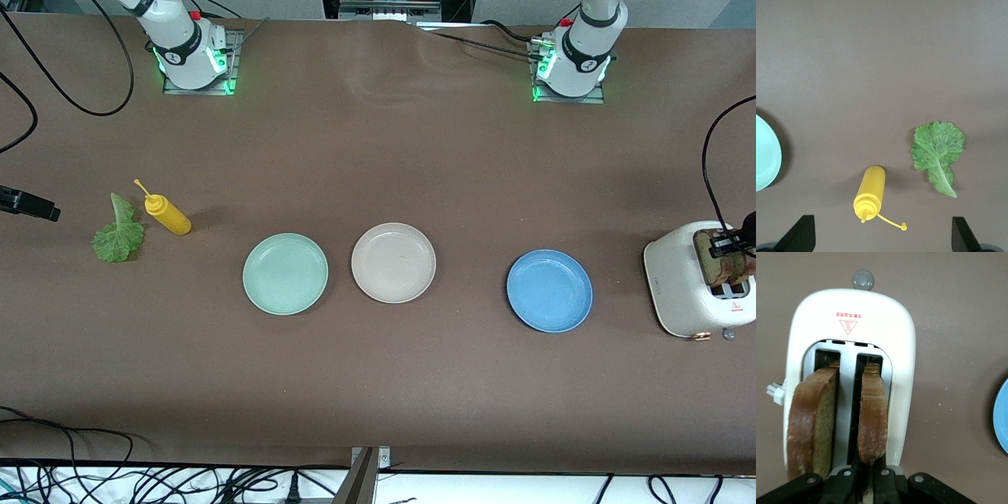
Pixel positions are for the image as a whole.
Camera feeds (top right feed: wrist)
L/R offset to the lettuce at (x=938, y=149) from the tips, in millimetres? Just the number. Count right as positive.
+95
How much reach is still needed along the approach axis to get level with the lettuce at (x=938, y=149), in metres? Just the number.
0.33
